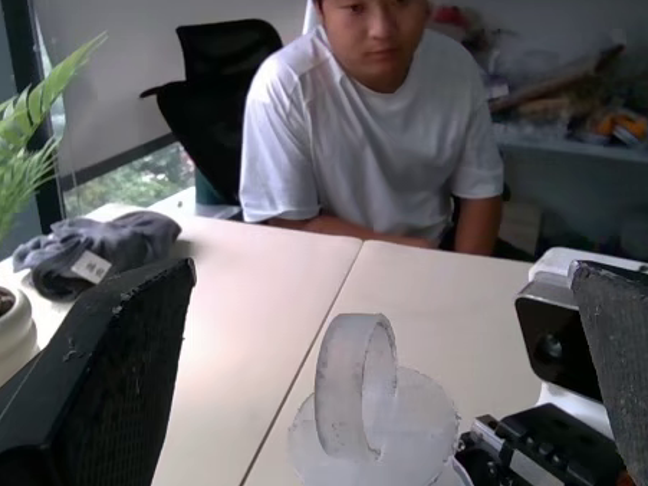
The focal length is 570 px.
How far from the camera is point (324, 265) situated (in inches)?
26.67

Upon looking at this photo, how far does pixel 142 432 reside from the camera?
0.252 feet

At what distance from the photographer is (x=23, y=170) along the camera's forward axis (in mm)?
388

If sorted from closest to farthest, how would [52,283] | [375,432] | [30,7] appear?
[375,432], [52,283], [30,7]

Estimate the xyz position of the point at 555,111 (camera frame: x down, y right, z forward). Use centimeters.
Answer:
(-34.4, 60.5, 146.8)

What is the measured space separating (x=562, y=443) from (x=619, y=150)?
4.708ft

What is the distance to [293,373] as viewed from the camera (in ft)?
1.605

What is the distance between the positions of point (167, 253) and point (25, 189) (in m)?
0.261

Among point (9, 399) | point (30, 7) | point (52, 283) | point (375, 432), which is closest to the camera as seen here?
point (9, 399)

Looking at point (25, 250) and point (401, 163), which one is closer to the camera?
point (25, 250)

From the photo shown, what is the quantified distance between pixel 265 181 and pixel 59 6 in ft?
1.585

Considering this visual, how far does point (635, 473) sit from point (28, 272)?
0.632 metres

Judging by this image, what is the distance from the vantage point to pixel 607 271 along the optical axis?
3.51 inches

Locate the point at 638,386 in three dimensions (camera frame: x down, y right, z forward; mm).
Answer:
(21, 46, 82)

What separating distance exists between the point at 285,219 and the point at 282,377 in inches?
21.45

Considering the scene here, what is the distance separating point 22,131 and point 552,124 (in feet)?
4.522

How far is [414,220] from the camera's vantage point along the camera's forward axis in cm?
106.3

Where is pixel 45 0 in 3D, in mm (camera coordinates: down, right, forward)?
(-419, -481, 967)

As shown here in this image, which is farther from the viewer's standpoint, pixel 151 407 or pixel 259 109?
pixel 259 109

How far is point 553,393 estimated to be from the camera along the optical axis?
0.201 meters

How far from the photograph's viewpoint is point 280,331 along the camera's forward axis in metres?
0.544

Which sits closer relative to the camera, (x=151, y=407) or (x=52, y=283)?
(x=151, y=407)

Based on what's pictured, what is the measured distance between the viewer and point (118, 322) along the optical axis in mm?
71
